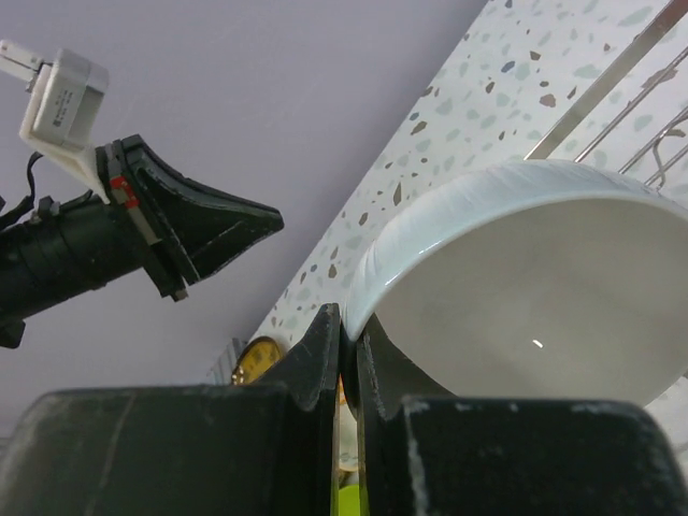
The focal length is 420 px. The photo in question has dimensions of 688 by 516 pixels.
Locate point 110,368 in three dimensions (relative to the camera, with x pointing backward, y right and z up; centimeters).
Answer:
(-66.8, -38.7, -16.5)

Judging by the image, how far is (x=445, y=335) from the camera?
16.1 centimetres

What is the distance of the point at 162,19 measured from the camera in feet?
1.431

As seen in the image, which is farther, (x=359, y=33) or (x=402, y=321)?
(x=359, y=33)

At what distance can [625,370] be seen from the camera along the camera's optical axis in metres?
0.151

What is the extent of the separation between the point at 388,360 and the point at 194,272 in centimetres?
24.3

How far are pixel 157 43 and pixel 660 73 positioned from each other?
1.547 feet

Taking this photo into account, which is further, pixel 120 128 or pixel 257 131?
pixel 257 131

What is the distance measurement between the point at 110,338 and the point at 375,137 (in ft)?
1.632

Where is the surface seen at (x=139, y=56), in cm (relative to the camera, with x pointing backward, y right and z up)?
(-44.7, -22.8, 22.3)

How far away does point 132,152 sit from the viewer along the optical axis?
265 millimetres

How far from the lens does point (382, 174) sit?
558 millimetres

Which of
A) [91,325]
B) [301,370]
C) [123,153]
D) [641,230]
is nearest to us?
[301,370]

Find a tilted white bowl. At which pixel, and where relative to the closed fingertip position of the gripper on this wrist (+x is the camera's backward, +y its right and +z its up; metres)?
[517, 291], offset (-0.009, 0.063, 0.008)

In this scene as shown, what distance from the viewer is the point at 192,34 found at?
0.453m

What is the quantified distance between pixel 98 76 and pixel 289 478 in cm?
24.8

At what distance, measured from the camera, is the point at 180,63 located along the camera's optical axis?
0.464 metres

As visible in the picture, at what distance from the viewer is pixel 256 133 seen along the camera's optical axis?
1.769 ft
